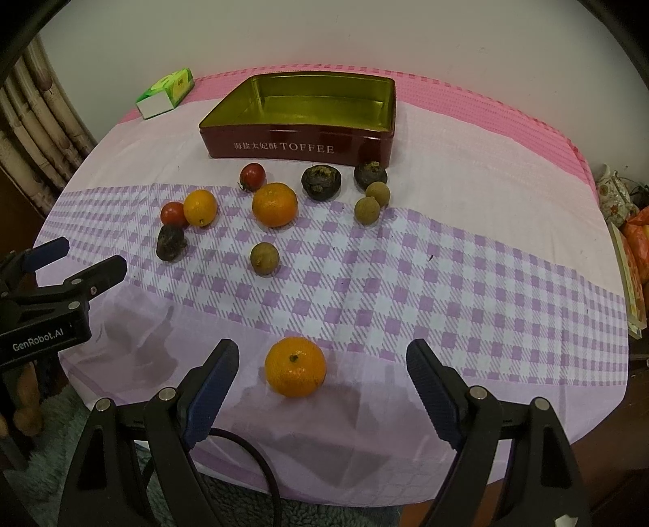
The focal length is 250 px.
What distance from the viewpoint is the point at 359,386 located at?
16.9 centimetres

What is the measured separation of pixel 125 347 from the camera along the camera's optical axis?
186 millimetres

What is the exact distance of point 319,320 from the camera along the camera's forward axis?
7.58 inches

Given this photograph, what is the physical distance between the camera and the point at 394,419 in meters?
0.156

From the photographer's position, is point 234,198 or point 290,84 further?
point 290,84

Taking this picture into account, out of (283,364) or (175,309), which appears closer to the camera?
(283,364)

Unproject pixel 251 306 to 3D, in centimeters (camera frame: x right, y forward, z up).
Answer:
(-5.9, 20.0, -2.5)

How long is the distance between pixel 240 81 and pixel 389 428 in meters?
0.626

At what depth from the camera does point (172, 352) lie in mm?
185

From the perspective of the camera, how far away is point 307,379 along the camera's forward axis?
147 millimetres

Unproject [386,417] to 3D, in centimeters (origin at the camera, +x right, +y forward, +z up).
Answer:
(4.6, 15.8, -10.3)

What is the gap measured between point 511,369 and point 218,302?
0.877ft

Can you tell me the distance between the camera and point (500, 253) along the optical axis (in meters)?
0.208

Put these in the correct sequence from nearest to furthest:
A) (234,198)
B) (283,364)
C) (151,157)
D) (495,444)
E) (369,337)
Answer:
1. (495,444)
2. (283,364)
3. (369,337)
4. (234,198)
5. (151,157)

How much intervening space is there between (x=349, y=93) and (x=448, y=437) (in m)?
0.428

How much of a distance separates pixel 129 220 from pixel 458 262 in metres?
0.388

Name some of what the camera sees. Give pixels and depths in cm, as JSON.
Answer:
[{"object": "small green cardboard box", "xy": [166, 94], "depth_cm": 34.9}, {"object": "toffee tin", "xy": [300, 114], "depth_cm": 31.4}, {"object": "open rectangular red metal tin", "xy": [300, 142], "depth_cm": 24.2}, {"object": "checked tablecloth", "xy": [467, 260], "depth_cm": 20.7}]

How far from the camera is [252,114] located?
326mm
